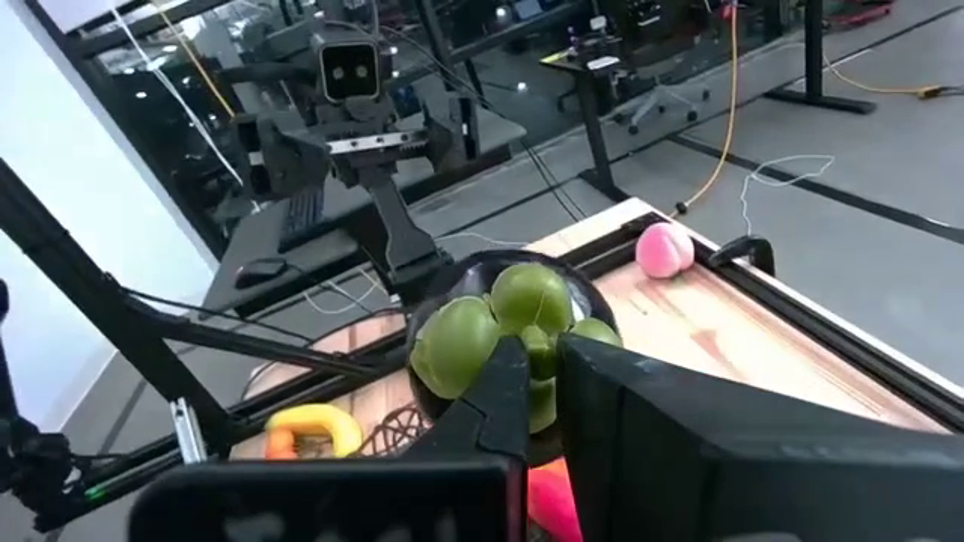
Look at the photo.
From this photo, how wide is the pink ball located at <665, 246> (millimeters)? Looks like 77 millimeters.
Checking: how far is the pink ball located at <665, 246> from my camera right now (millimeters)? 670 millimeters or so.
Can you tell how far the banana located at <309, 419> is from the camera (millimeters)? It's 651 millimeters away.
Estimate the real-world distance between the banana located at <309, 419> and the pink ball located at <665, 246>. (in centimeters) Somewhere around 53.7 centimeters.
